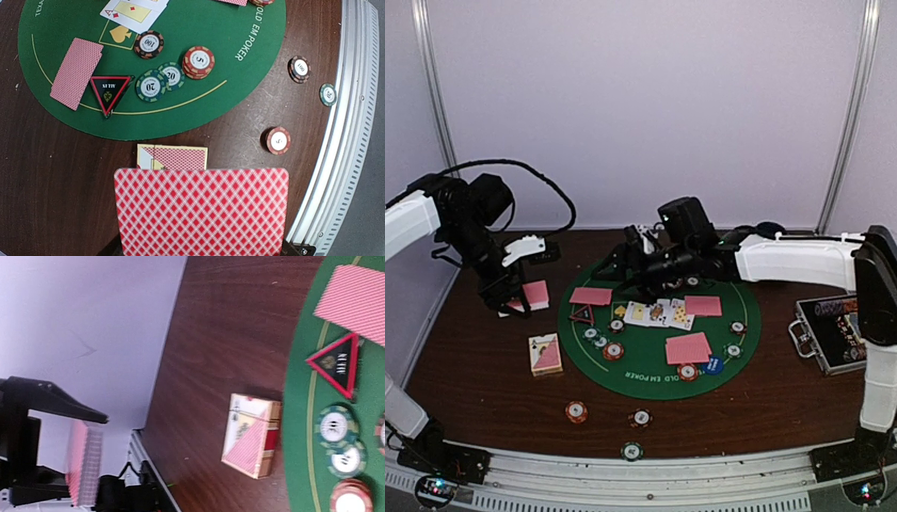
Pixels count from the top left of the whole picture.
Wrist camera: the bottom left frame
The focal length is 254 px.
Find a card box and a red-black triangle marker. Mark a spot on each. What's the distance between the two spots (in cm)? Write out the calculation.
Card box: pixel (253, 435), depth ≈ 28.1 cm
Red-black triangle marker: pixel (335, 361), depth ≈ 20.1 cm
Offset across the image ≈ 9.5 cm
Depth offset = 28.1 - 20.1 = 8.0 cm
Straight-line distance = √(offset across the image² + depth offset²) = √(9.5² + 8.0²) = 12.4 cm
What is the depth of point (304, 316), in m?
0.242
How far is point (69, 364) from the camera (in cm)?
54.4
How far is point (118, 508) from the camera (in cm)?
44.8
